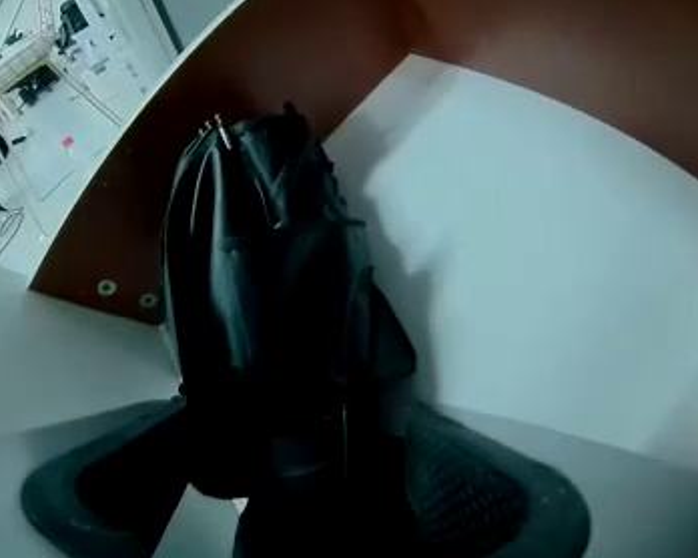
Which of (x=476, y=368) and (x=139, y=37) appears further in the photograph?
(x=139, y=37)

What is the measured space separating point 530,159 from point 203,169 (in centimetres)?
14.8

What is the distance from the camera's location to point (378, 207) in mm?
162

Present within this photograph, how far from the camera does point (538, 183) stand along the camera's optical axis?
133 mm

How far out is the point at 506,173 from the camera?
14.0 cm

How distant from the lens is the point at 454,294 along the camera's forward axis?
0.449 ft

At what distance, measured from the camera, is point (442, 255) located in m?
0.14

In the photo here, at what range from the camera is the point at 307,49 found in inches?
5.42

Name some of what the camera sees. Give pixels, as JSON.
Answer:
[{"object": "umbrella", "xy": [265, 284]}]

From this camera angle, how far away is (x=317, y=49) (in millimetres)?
141

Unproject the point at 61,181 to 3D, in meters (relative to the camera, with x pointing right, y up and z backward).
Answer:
(-1.146, 0.384, -0.838)

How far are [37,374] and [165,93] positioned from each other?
0.15 m

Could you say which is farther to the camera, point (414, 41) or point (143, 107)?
point (414, 41)

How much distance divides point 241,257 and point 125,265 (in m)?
0.12

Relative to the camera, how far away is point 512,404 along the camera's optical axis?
0.381 feet

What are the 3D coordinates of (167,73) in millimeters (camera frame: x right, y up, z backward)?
(-81, 97, -105)

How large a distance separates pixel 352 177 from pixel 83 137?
167.7 centimetres

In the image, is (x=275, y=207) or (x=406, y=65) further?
(x=406, y=65)
